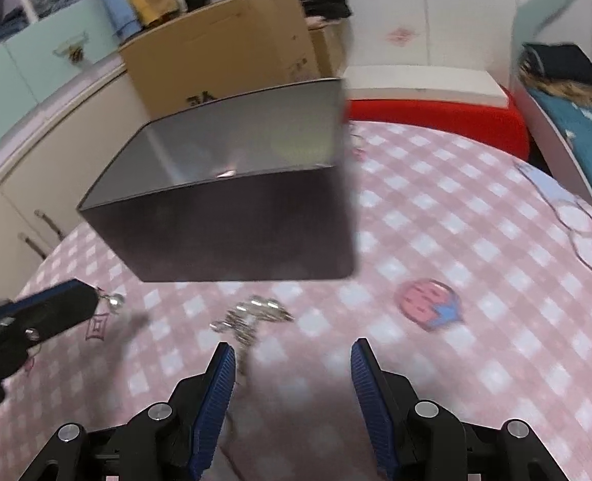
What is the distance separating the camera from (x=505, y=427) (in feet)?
0.19

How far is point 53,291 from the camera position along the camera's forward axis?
0.382ft

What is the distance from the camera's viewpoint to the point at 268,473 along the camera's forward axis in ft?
0.33

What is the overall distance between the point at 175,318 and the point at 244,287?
4.4 centimetres

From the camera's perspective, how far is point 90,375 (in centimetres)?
15.1

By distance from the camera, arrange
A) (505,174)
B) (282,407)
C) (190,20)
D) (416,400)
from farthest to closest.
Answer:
(190,20) → (505,174) → (282,407) → (416,400)

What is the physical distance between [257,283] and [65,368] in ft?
0.48

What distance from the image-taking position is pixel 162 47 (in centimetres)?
66.0

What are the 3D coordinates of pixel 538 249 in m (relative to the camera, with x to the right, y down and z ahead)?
(0.135, 0.001, 0.139)

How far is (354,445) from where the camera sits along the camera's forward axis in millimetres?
103

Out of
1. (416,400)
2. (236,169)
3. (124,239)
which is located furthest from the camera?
(236,169)

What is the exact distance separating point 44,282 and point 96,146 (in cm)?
64.5

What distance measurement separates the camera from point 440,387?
0.11m

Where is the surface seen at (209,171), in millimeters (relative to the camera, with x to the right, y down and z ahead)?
(-66, -55, 235)

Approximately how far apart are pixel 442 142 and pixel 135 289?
9.65 inches

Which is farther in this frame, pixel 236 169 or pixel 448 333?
pixel 236 169

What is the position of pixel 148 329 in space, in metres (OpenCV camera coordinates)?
(-0.086, 0.050, 0.165)

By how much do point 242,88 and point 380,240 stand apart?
2.323 feet

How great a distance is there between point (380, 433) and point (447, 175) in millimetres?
172

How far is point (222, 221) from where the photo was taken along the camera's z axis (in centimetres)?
13.6

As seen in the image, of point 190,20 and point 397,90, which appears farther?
point 397,90

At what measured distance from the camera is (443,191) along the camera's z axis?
0.599 feet

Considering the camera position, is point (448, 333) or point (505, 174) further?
point (505, 174)
